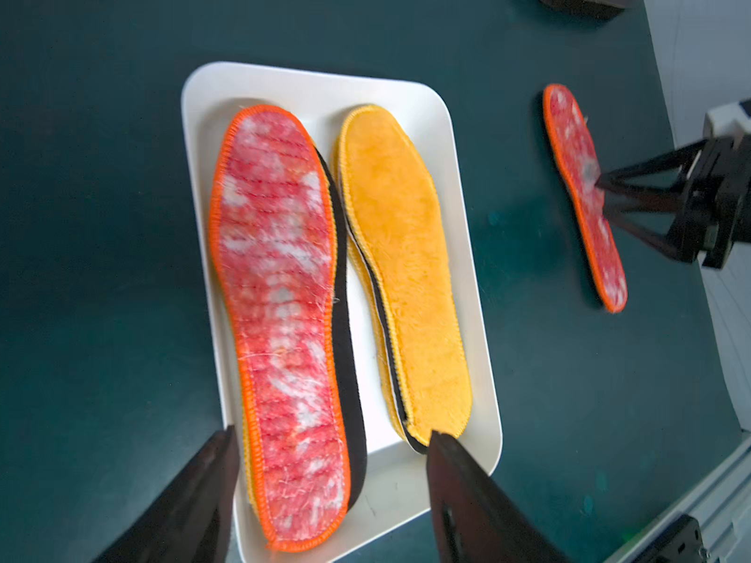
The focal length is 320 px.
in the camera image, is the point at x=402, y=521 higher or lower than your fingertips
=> lower
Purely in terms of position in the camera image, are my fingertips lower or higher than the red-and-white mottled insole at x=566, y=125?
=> lower
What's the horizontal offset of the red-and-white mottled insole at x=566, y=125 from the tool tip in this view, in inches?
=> 9.5 to the right
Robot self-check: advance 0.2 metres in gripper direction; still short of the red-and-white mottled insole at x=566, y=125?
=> yep
